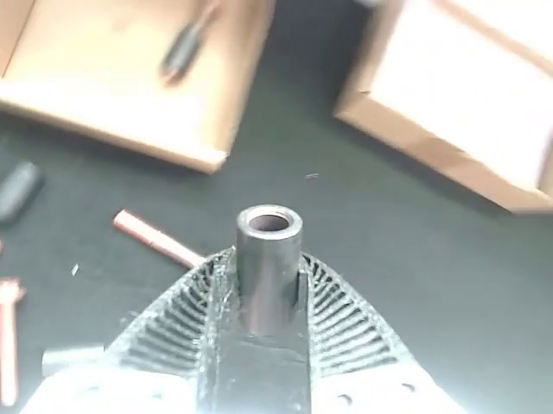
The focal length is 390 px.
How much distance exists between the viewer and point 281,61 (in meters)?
0.331

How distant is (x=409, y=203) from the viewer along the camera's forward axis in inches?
13.90

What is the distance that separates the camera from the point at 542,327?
0.379 m

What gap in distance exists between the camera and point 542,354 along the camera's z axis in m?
0.375

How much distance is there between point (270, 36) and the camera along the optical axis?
331 mm

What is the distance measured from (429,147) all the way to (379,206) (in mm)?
63

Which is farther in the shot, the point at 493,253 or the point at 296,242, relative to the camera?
the point at 493,253

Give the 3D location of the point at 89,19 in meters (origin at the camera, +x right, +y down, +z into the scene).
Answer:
(-0.135, -0.134, 0.290)

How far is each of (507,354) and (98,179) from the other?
15.17 inches

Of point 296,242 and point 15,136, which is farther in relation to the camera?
point 15,136

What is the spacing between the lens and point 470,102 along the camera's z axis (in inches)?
13.17

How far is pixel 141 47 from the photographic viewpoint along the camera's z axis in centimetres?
30.0

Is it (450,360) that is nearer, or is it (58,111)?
(58,111)

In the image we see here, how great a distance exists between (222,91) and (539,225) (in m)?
0.335

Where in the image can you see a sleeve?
(269, 228)

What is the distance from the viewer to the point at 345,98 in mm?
332

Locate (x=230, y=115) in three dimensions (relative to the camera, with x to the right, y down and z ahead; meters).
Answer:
(-0.032, -0.065, 0.296)

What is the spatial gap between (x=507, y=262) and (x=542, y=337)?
3.19 inches
